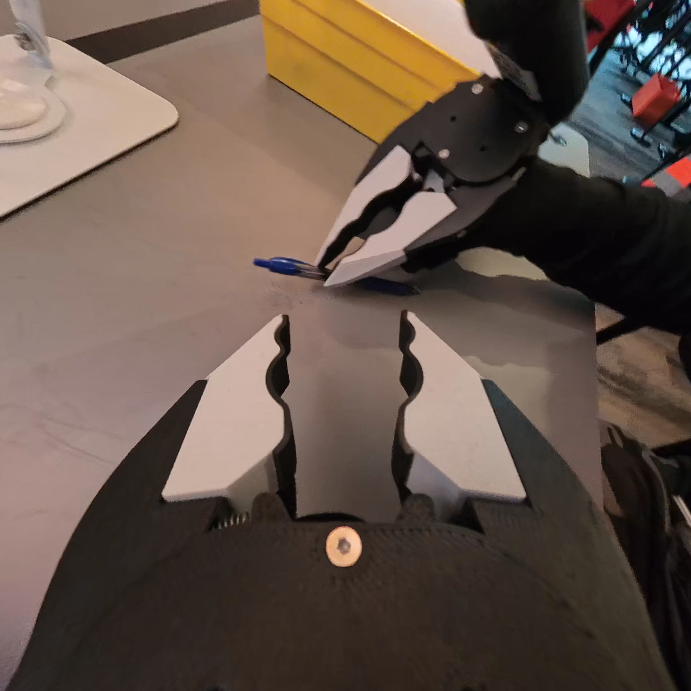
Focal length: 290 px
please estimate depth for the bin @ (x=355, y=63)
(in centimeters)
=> The bin @ (x=355, y=63) sits about 30.2 centimeters away.
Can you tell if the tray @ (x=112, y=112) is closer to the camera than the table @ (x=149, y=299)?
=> No.
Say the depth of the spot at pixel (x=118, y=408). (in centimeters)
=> It's 16.5 centimeters away.
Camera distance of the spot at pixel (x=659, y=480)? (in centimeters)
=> The spot at pixel (x=659, y=480) sits about 26.7 centimeters away.
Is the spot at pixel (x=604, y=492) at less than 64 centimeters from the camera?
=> Yes.
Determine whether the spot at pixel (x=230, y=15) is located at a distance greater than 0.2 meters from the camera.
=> Yes.
